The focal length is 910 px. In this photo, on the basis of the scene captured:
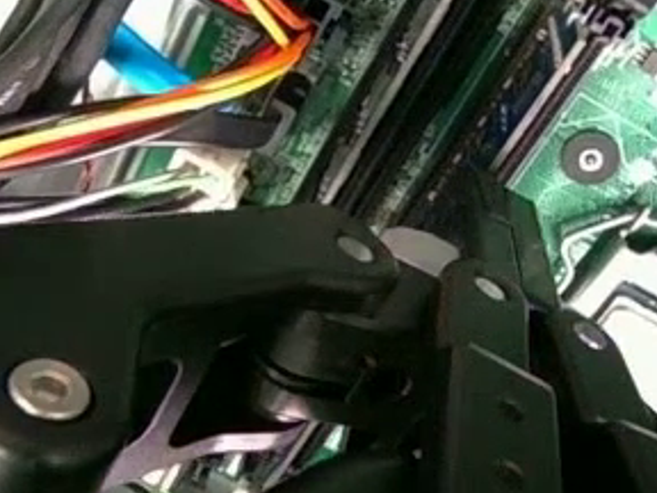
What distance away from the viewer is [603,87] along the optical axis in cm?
17.7

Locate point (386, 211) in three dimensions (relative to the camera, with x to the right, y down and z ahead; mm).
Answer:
(13, -7, 195)

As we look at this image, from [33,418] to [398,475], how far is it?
0.04m

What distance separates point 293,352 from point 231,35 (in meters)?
0.09

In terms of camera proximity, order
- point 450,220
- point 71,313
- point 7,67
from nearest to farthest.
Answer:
point 71,313
point 7,67
point 450,220

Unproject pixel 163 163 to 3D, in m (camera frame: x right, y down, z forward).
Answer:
(-0.031, -0.016, 0.176)

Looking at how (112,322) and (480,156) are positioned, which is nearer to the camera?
(112,322)

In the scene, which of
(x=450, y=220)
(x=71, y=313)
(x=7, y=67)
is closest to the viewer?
(x=71, y=313)

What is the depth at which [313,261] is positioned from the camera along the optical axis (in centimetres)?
11.3

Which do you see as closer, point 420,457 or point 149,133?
point 420,457

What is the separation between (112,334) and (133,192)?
0.08 metres

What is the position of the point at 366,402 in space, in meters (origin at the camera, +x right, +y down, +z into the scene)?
(0.005, 0.020, 0.117)

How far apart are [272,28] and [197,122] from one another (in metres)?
0.02

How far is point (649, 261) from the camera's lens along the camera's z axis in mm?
189

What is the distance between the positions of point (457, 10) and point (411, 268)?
0.194 ft

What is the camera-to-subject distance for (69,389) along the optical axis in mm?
78

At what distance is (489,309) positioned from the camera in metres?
0.12

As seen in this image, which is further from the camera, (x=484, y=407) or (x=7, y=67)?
(x=7, y=67)

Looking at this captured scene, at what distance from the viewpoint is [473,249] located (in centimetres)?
14.4

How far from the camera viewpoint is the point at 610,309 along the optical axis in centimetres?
19.6

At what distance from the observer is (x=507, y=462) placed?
85 millimetres

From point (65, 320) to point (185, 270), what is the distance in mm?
18

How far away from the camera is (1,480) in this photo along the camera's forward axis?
0.07 meters
